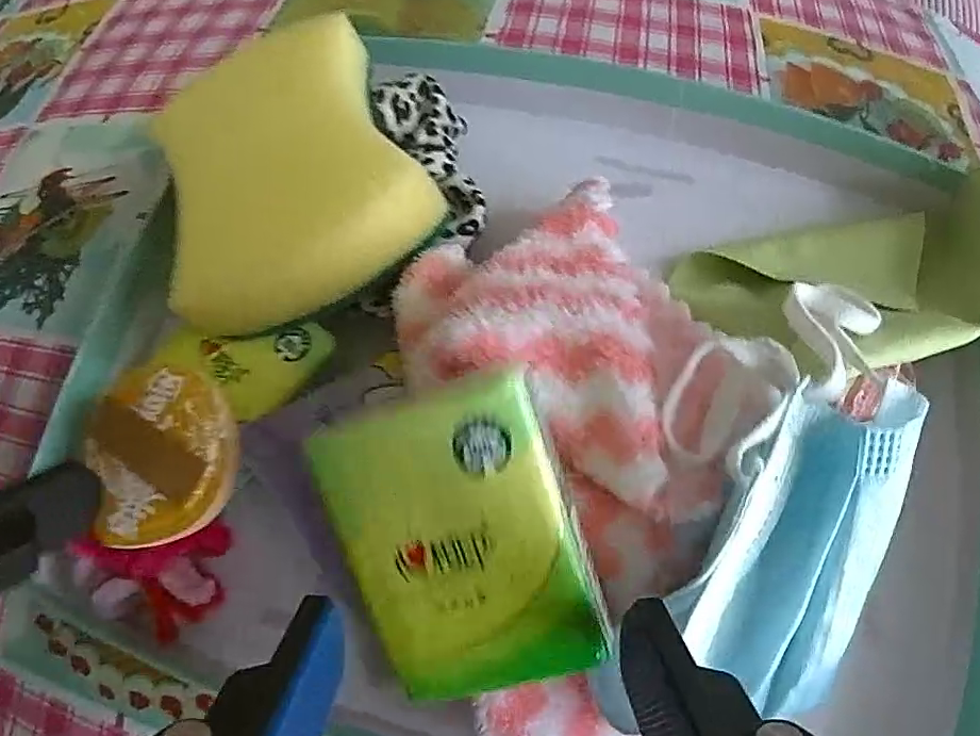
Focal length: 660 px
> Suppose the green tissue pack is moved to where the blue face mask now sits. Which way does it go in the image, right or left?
right
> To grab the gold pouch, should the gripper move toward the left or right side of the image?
left
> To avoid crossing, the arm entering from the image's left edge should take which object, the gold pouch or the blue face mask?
the gold pouch
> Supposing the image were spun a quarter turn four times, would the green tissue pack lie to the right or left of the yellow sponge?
right
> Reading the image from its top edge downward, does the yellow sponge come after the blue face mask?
no
